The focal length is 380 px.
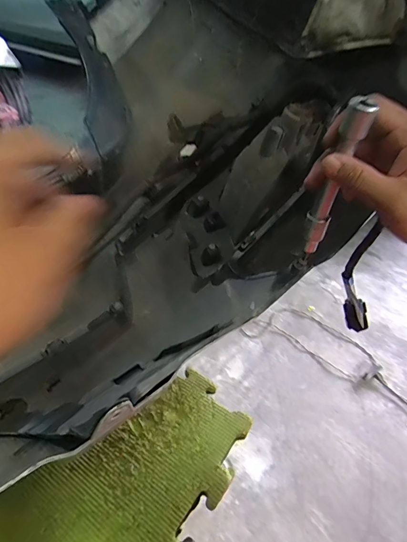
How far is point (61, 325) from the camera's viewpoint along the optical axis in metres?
0.525

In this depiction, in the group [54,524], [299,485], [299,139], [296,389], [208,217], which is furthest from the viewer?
[296,389]

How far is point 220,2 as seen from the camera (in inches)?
25.40

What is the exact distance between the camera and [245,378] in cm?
174.4

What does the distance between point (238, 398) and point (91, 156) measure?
4.425 ft

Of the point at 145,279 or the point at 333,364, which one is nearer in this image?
the point at 145,279

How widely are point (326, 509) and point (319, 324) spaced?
0.944 metres

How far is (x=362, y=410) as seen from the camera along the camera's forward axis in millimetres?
1691

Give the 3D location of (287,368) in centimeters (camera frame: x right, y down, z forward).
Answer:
(40.6, 47.3, 181.2)

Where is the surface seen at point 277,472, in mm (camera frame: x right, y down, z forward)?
(283, 773, 1441)

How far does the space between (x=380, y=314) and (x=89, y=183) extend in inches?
81.09

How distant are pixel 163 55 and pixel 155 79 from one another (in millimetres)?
46

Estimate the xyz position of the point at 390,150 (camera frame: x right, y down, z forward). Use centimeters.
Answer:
(15.1, -9.8, 30.3)

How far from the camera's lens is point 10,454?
1.298 feet

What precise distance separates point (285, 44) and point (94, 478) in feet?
2.155

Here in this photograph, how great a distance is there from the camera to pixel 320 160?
12.44 inches

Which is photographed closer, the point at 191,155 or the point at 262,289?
the point at 262,289

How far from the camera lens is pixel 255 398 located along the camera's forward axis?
165.4 centimetres

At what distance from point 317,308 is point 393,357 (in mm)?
460

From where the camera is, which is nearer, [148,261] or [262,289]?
[262,289]

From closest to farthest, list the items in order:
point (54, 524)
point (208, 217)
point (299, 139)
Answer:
point (54, 524), point (299, 139), point (208, 217)

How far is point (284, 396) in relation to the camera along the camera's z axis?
5.549 feet

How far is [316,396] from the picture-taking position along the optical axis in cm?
170.5
